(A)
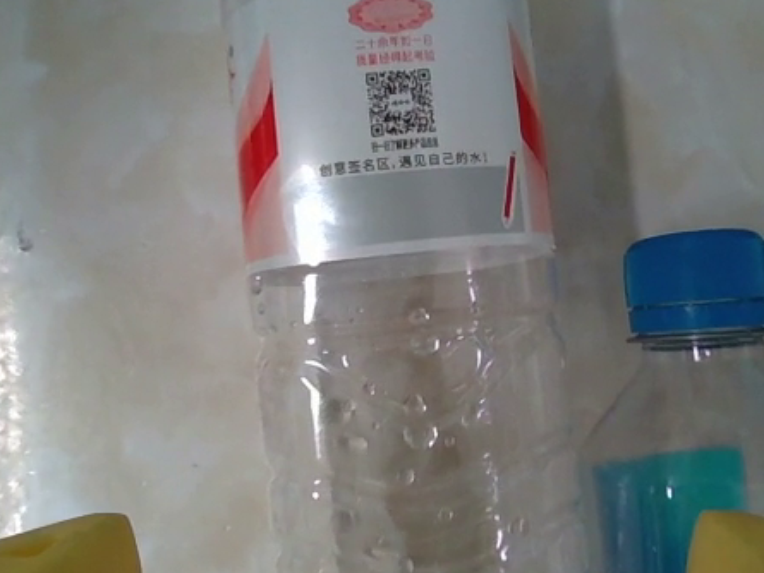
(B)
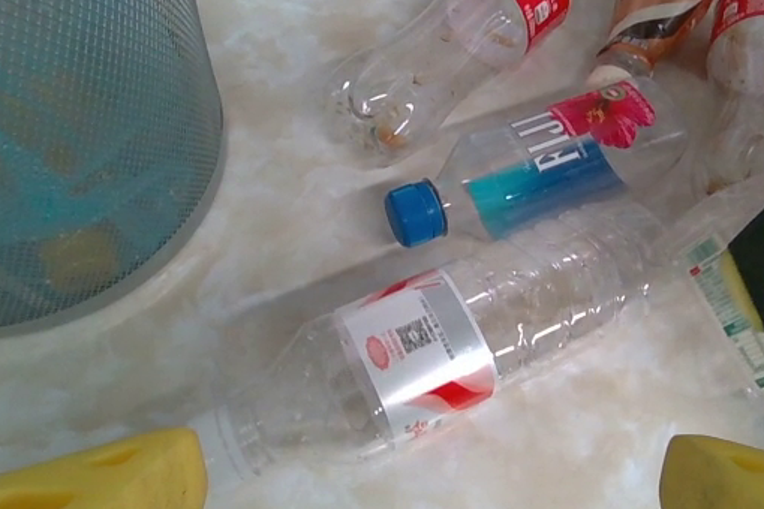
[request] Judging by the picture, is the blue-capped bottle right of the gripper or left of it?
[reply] right
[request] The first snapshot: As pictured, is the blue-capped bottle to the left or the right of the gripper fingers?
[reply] right
